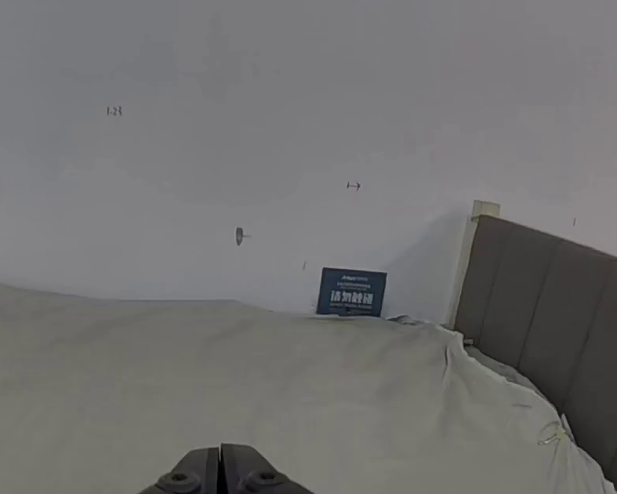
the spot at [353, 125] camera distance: 109 centimetres
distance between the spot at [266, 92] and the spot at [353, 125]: 23 centimetres
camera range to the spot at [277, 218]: 110 centimetres
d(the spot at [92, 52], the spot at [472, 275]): 108 centimetres
